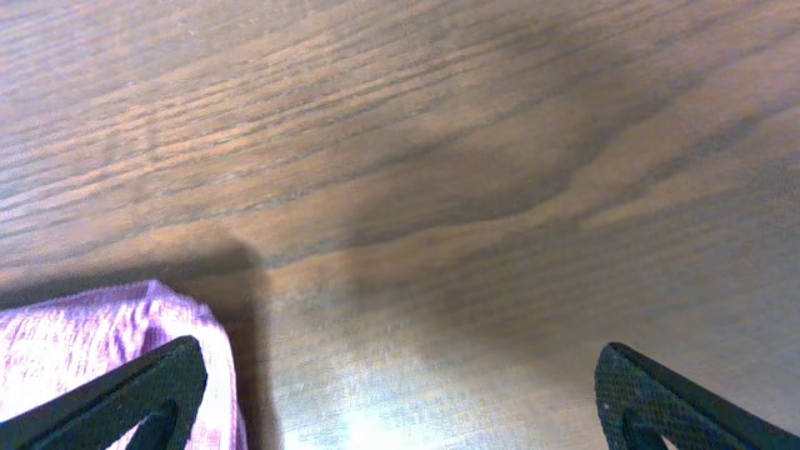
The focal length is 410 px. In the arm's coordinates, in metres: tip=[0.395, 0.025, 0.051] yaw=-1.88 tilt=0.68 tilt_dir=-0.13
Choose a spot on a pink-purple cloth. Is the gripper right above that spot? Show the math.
Pink-purple cloth: pixel (70, 336)
Going straight down, the gripper lands at: (419, 354)
Error right in the picture ≈ -0.148 m
Error up in the picture ≈ 0.004 m
Picture right, in the arm's axes = (cos(yaw), sin(yaw)) = (cos(-1.88), sin(-1.88)) = (-0.304, -0.953)
Picture up, in the arm's axes = (-sin(yaw), cos(yaw)) = (0.953, -0.304)
Move = error right × picture right + error up × picture up = -0.148 × (-0.304, -0.953) + 0.004 × (0.953, -0.304) = (0.049, 0.140) m
Goal = tip + move = (0.395, 0.025) + (0.049, 0.140) = (0.444, 0.165) m
Length of the move = √(0.049² + 0.140²) = 0.148 m
Lined up (within 0.02 m)? 0.148 ≥ 0.02, so no
